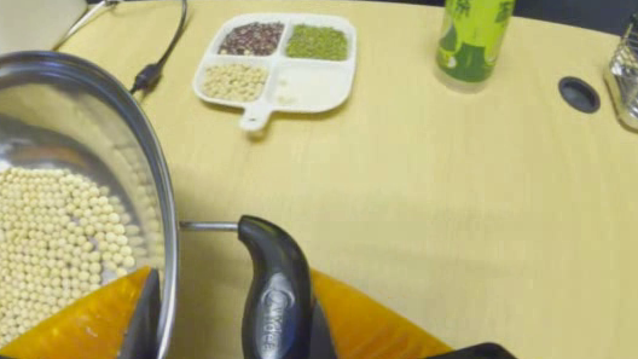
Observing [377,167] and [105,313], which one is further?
[377,167]

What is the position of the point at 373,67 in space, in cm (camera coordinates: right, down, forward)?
(6.2, -13.0, 39.1)

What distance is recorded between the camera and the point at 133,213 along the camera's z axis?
0.177 meters

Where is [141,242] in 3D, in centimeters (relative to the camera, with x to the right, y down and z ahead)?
(-8.2, 3.7, 17.0)

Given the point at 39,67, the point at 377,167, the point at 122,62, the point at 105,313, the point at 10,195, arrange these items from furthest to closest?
the point at 122,62 > the point at 377,167 > the point at 10,195 > the point at 39,67 > the point at 105,313

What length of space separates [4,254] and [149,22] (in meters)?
0.423

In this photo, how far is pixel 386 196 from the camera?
31.0 centimetres

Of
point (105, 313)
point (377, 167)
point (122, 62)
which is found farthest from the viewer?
point (122, 62)

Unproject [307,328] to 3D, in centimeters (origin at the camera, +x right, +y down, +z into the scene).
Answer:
(-0.1, 5.2, 11.3)

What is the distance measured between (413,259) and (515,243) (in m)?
0.086

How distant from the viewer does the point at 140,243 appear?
0.170m

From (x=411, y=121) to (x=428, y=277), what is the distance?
0.160 meters

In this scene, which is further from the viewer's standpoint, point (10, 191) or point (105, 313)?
point (10, 191)

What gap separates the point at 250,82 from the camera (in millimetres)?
366

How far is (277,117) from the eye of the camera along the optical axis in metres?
0.357

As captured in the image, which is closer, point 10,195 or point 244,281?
point 10,195

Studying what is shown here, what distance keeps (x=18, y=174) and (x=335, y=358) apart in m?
0.221

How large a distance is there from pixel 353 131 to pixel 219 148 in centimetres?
12.3

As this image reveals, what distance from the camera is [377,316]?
0.115 metres

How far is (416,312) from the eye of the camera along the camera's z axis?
257 millimetres

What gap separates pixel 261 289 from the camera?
117mm

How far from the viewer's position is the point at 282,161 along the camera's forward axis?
33.2 cm

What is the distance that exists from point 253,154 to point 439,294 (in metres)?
0.204
